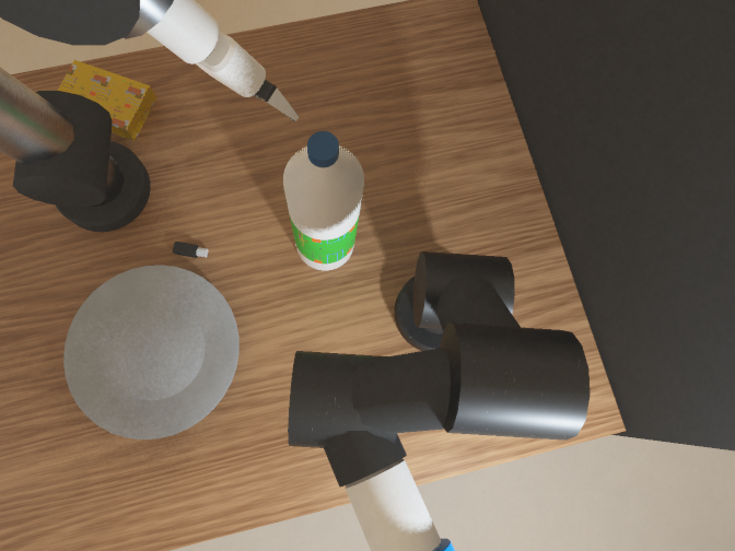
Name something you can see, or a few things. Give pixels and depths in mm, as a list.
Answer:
- plug (189, 249): 757 mm
- bottle (324, 200): 533 mm
- plate (151, 352): 727 mm
- box (113, 95): 781 mm

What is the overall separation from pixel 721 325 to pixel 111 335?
747mm

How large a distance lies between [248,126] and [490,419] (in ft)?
2.012

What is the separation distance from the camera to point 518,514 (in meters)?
1.531

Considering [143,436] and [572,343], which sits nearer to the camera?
[572,343]

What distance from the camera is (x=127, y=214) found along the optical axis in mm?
745

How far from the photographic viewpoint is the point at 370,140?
2.728 feet

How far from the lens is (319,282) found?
2.536 feet

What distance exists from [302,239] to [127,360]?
312mm

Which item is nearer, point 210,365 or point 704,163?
point 704,163

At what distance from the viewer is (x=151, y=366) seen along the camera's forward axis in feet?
2.372

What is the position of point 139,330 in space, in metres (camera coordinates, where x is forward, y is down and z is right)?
(0.733, 0.079, -0.328)

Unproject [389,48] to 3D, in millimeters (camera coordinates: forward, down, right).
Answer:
(872, -378, 36)

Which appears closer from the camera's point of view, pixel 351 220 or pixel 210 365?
pixel 351 220

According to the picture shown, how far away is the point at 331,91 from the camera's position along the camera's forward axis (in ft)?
2.778

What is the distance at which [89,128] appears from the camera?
63.4cm

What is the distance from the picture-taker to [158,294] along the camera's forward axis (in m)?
0.743

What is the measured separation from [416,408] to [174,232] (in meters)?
0.502
